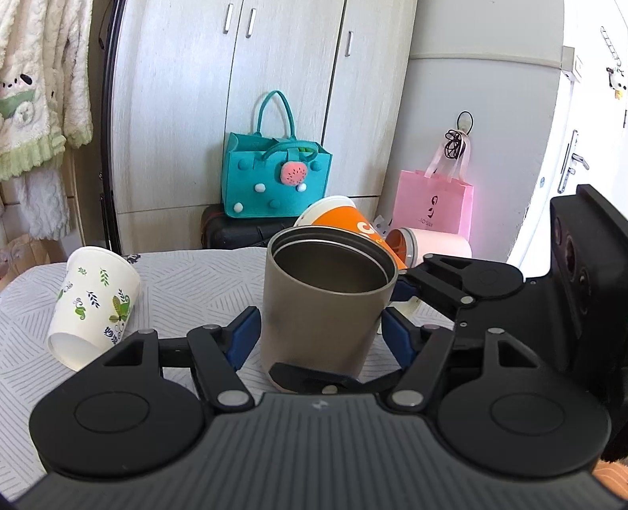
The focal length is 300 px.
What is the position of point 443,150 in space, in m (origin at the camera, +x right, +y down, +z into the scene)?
(0.439, -0.351, 0.890)

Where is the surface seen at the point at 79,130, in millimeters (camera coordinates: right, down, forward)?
(-602, -308, 527)

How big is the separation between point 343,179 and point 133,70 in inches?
33.27

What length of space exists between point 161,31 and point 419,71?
0.963 meters

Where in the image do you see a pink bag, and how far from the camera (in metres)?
(433,204), 0.927 metres

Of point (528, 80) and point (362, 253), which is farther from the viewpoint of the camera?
point (528, 80)

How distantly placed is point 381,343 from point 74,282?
0.251m

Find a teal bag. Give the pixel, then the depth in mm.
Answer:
(274, 184), 767 mm

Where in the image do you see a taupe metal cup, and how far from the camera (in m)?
(323, 303), 0.138 m

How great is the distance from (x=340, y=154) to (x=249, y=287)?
88.3 centimetres

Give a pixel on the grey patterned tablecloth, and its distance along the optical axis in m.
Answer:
(187, 276), 0.283 m

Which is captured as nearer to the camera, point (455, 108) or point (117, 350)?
point (117, 350)

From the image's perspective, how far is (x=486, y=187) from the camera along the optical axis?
80.3cm

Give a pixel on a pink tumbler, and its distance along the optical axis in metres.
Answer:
(430, 244), 0.334 metres

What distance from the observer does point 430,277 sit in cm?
18.3

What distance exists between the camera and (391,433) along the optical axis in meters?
0.048

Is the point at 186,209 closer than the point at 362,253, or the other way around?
the point at 362,253

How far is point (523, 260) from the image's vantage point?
30.45 inches

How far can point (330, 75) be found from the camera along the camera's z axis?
873 millimetres

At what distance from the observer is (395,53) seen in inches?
36.86

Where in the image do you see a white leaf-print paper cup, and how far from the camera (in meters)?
[96, 300], 0.159 meters

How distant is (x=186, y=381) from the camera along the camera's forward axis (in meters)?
0.183

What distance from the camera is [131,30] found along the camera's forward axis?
1.661 ft
